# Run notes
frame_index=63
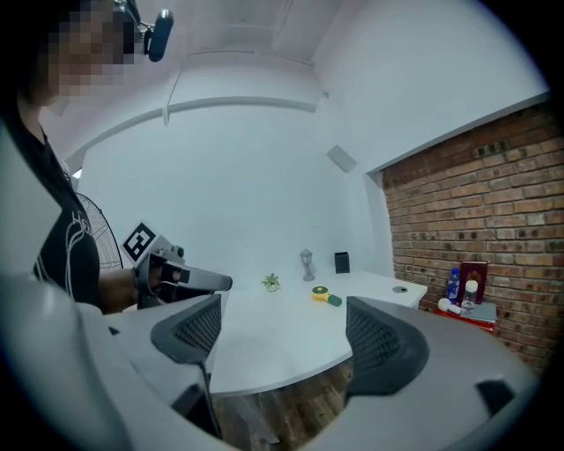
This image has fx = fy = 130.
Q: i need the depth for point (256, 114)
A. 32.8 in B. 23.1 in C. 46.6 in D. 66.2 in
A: A.
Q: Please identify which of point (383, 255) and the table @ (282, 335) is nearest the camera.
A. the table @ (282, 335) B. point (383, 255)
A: A.
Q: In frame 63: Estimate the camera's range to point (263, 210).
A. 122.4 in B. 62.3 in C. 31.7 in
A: C.
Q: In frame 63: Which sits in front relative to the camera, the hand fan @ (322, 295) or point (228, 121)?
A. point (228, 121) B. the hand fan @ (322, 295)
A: B.
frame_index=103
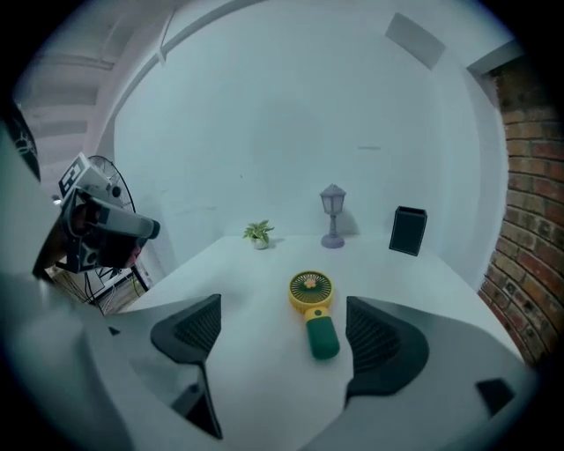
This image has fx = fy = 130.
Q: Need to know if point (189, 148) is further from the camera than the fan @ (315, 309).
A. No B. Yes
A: B.
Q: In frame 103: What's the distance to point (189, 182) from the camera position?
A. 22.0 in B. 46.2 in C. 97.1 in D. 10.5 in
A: A.
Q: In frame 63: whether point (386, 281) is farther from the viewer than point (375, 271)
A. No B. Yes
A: A.
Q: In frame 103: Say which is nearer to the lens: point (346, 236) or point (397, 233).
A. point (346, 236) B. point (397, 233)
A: B.
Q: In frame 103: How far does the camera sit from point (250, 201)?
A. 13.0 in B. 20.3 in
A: B.
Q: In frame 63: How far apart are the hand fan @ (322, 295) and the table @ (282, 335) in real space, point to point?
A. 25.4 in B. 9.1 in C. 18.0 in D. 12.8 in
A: B.
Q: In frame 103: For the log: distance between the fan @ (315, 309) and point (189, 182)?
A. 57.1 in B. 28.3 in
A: B.
